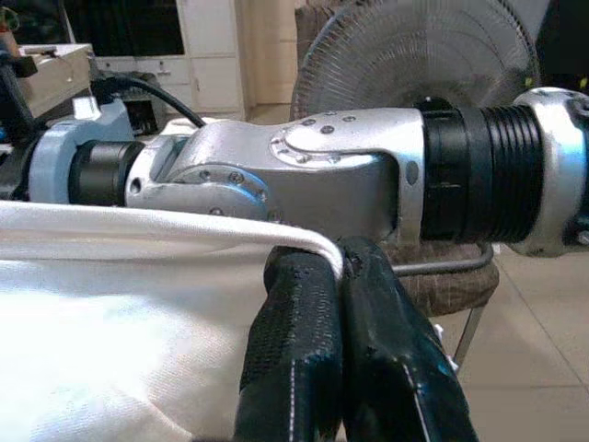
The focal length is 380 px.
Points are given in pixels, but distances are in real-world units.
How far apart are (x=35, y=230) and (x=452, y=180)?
0.468ft

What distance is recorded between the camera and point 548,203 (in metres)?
0.139

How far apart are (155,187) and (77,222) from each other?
0.051m

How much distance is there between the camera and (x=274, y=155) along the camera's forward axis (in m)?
0.150

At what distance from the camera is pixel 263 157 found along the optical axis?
15.0 centimetres

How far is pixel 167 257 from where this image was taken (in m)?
0.108

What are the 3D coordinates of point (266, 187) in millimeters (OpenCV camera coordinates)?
(-12, -14, 150)

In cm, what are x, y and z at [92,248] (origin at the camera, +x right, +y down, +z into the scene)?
(-6.2, 0.8, 11.2)

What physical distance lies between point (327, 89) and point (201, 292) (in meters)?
0.553

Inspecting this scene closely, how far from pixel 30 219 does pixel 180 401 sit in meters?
0.065

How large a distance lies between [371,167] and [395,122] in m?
0.022

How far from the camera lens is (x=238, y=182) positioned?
14.7 cm

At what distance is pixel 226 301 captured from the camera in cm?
10.4

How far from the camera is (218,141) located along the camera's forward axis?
6.24 inches

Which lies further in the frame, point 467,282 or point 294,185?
point 467,282

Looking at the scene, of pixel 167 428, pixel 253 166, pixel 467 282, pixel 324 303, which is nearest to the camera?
pixel 324 303

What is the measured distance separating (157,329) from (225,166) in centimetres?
6.7

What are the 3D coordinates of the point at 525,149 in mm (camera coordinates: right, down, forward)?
(86, -27, 139)

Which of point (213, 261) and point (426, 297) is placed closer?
point (213, 261)

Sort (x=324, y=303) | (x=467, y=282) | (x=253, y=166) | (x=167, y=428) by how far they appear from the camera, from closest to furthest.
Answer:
(x=324, y=303)
(x=167, y=428)
(x=253, y=166)
(x=467, y=282)

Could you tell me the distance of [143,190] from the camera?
0.493 ft

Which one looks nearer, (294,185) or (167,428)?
(167,428)

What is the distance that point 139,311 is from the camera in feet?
0.357
